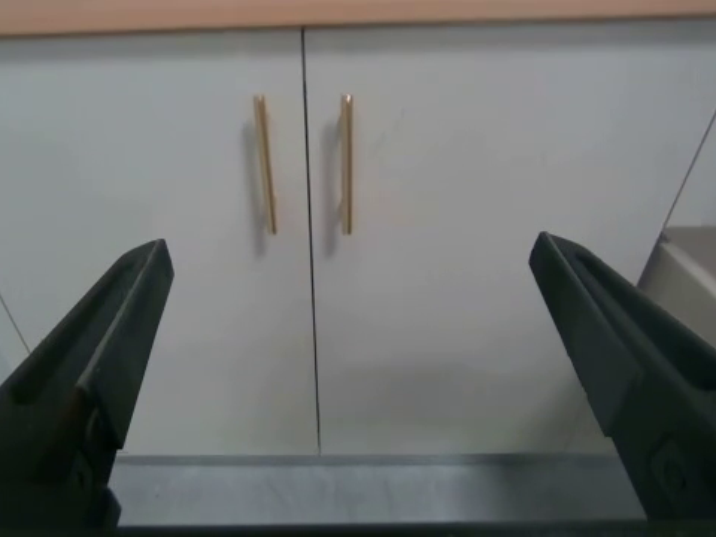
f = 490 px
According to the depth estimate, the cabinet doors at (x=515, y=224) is 55.4 cm from the camera.
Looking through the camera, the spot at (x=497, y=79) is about 45.8 cm away.
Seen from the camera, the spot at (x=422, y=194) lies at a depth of 52.3 cm.
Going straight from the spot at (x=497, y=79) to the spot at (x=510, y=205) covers 13.7 cm.
